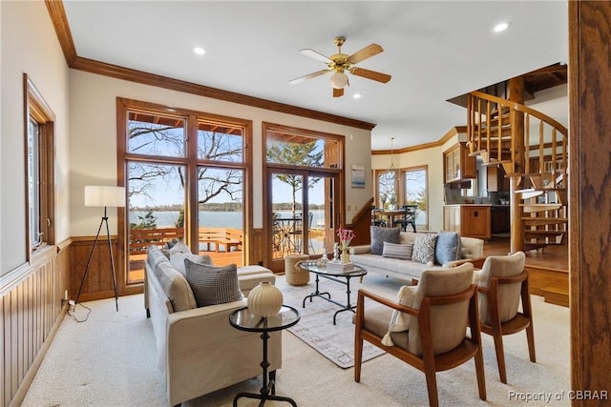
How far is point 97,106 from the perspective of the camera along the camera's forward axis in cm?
405

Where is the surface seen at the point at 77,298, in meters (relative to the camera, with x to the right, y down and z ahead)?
(-2.78, 1.16, 3.74)

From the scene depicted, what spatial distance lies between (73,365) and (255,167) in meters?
3.59

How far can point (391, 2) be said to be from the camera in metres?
2.78

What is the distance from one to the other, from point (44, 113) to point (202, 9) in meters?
1.76

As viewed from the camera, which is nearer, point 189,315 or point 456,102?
point 189,315

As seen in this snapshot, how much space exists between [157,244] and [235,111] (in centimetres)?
245

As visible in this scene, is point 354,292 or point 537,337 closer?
point 537,337

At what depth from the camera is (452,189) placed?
8.80m

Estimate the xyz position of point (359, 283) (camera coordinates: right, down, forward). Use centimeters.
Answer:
(83, 123, 471)

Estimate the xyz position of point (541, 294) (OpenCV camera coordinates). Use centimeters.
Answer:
(313, 120, 407)

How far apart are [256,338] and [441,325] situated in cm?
117

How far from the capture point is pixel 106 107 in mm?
4102

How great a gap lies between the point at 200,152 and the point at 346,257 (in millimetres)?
2829

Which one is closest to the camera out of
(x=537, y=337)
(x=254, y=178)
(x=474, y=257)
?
(x=537, y=337)

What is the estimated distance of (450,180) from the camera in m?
8.38

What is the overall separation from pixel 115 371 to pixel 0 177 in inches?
61.6

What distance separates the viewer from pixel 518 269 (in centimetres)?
227

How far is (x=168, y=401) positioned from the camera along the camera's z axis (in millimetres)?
1869

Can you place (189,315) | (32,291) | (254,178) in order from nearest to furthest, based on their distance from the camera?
(189,315), (32,291), (254,178)

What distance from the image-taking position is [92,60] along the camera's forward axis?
388 cm

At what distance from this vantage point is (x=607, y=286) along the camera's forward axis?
2.09 feet

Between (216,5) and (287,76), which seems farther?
(287,76)
